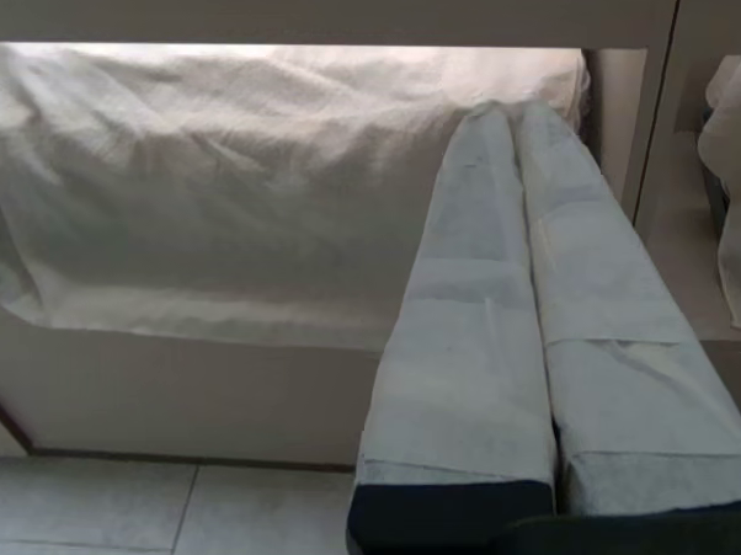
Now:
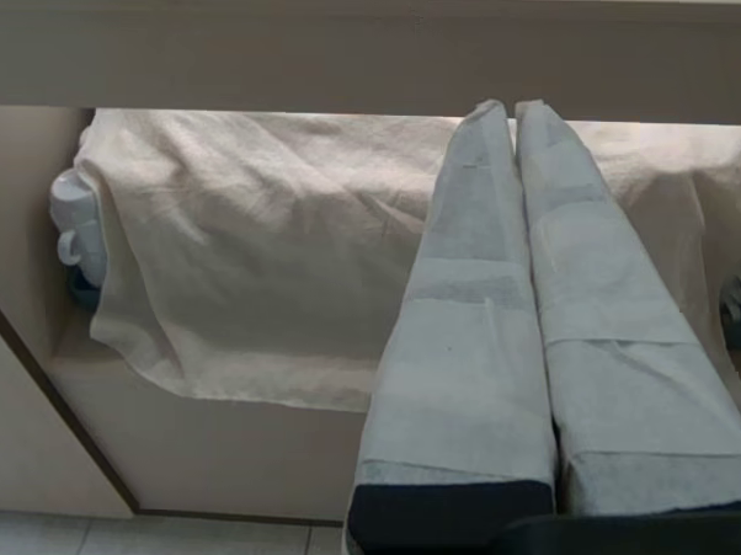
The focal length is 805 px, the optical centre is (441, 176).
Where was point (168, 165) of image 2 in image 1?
[24, 112]
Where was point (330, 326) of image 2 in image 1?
[178, 261]
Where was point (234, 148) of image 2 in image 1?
[84, 95]
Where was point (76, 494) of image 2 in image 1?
out of view
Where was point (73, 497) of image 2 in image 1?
out of view
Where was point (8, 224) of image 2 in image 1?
out of view
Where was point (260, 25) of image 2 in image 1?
out of view
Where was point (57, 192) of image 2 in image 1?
out of view
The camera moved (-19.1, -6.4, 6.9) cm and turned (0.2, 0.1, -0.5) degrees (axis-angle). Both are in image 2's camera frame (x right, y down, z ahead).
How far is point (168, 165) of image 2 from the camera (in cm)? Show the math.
Same point in image 1: (24, 112)
Lens distortion: small
With the camera's turn undone = (24, 112) rotated by (-0.2, -0.1, 0.5) degrees = (23, 111)
Shift in x = 23 − 168 = -145 px
Pixels from centre = 23 − 441 = -418 px
Depth = (focal length × move right − pixels from centre × move ahead) / shift = (805 × (-19.1) − (-418) × 6.9) / (-145) = (-15375.5 − (-2884.2)) / (-145) = -12491.3 / (-145) = 86.1 cm
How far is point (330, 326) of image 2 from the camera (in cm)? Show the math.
Same point in image 1: (178, 261)
Lens distortion: small
With the camera's turn undone = (178, 261) rotated by (-0.2, -0.1, 0.5) degrees = (176, 262)
Shift in x = 176 − 330 = -154 px
Pixels from centre = 176 − 441 = -265 px
Depth = (focal length × move right − pixels from centre × move ahead) / shift = (805 × (-19.1) − (-265) × 6.9) / (-154) = (-15375.5 − (-1828.5)) / (-154) = -13547 / (-154) = 88.0 cm
